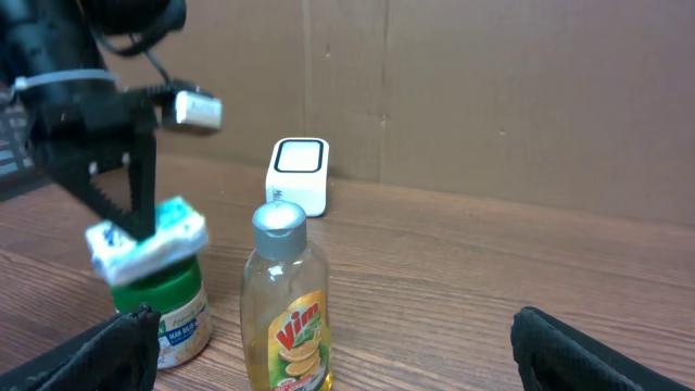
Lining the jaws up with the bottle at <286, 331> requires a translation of 0.037 meters to the left and 0.099 meters down.
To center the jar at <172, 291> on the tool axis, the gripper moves 0.131 meters to the left and 0.106 meters down.
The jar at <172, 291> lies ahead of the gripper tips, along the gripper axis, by 0.138 meters.
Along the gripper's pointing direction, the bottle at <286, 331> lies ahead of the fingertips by 0.093 meters.
